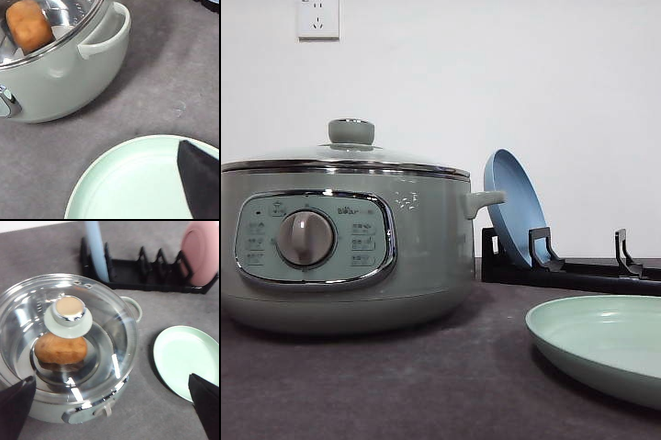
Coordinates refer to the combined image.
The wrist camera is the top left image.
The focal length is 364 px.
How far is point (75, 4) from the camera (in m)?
0.524
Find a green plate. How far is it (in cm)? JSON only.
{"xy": [161, 209], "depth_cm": 37.3}
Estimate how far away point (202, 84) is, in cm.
45.4
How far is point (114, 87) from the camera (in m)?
0.490
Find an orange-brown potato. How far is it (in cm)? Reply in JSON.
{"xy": [29, 24], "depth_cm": 47.6}
